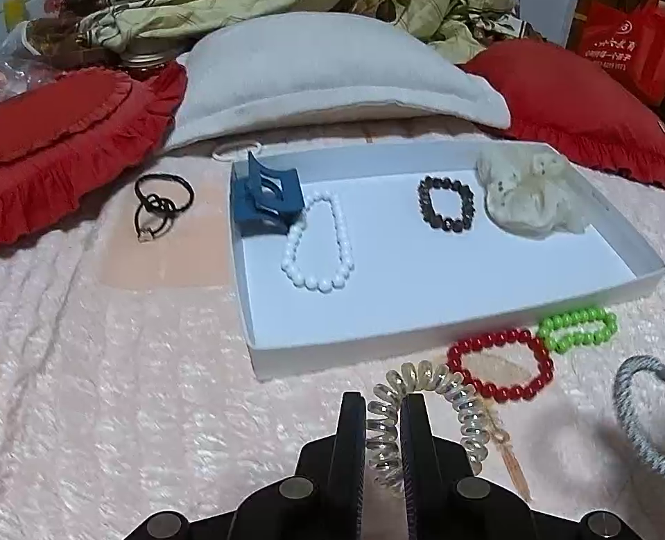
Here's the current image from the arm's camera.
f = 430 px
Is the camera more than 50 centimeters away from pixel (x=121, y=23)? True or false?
true

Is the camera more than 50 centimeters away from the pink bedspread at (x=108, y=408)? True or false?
false

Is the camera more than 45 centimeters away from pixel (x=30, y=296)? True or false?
false

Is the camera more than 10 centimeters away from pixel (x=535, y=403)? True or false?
true

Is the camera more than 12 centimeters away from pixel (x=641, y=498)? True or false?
true

